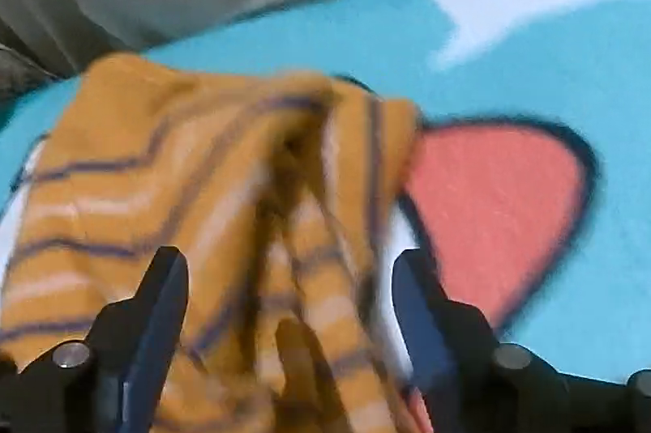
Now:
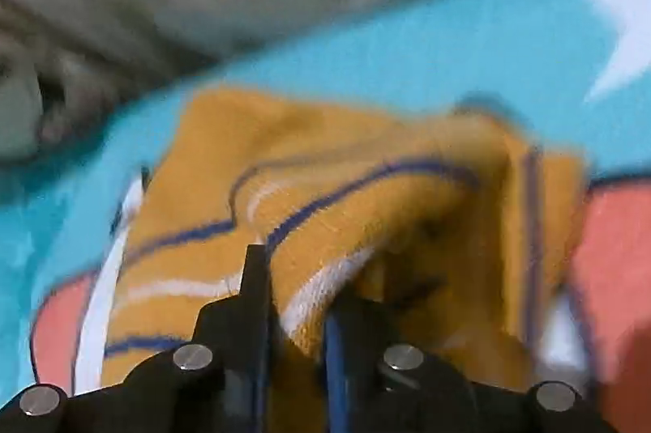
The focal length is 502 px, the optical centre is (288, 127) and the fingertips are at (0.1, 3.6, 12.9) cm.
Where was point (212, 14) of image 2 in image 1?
[129, 4]
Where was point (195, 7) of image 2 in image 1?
out of view
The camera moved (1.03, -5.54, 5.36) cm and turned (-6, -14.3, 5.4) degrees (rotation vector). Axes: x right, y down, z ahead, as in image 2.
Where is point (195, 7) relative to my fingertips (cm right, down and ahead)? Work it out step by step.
Match in image 1: out of view, so can't triangulate
Depth ≈ 32.4 cm
Right of the camera ≈ -6.2 cm
Down from the camera ≈ -8.0 cm
Offset = (right, down, depth) - fingertips = (-6.2, -8.0, 32.4) - (0.1, 3.6, 12.9) = (-6.3, -11.6, 19.5) cm
If I closed now, would that point be between the fingertips? no
